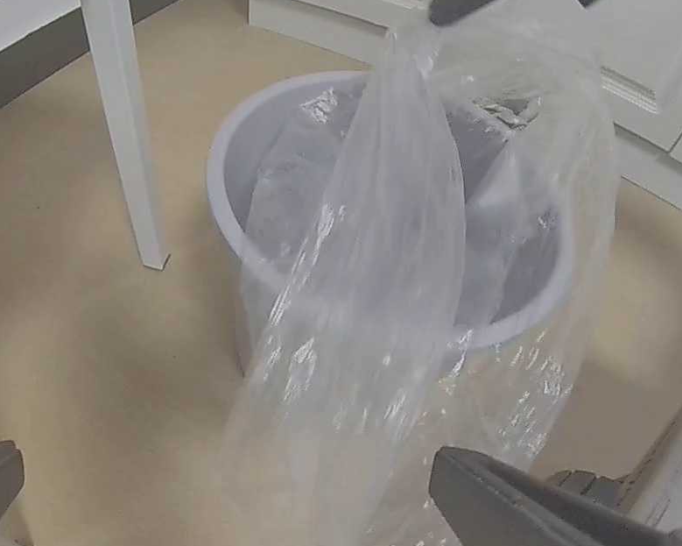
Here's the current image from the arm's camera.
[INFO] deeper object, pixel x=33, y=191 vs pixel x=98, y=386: Pixel x=33, y=191.
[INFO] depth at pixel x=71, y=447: 349 millimetres.
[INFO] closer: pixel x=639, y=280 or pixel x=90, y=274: Pixel x=90, y=274.
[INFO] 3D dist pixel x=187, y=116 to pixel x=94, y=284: 320 millimetres.
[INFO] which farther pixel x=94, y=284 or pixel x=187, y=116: Pixel x=187, y=116.
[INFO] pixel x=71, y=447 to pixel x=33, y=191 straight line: 348 millimetres.
